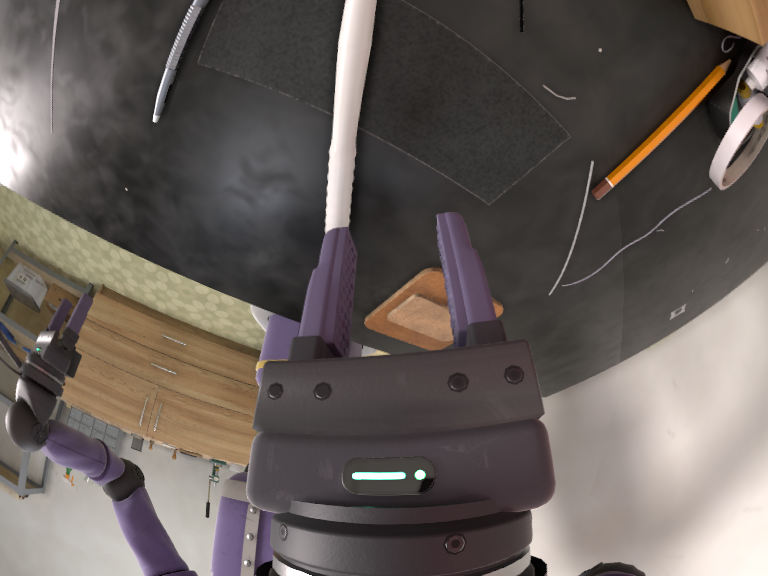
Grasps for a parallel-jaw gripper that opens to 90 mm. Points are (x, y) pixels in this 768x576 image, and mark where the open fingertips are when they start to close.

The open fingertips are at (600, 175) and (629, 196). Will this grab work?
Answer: No

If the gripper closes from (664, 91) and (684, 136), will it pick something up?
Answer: Yes

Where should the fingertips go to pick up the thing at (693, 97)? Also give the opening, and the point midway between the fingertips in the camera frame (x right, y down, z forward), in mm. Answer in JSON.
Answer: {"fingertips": [[662, 105], [675, 134]], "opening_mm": 28, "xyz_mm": [185, -108, 113]}

